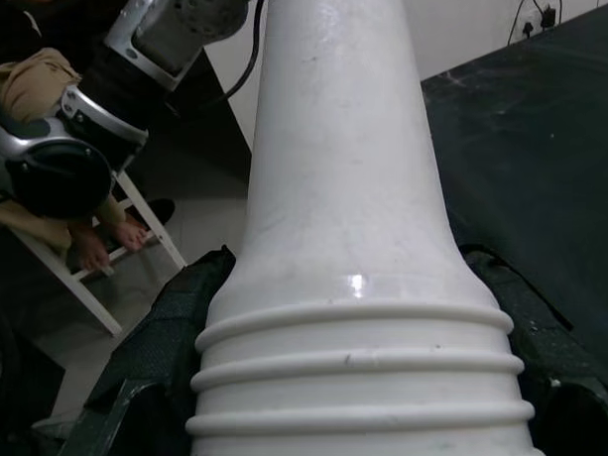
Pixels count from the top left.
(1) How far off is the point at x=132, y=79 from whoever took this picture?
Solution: approx. 0.288 m
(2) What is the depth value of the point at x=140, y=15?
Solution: approx. 0.270 m
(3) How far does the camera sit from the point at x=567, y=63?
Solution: approx. 0.391 m
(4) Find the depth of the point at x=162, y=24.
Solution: approx. 0.272 m
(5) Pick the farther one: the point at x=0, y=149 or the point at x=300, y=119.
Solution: the point at x=0, y=149
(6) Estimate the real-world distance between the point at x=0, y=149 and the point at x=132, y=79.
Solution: approx. 0.104 m
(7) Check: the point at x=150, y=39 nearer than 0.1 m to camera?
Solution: no
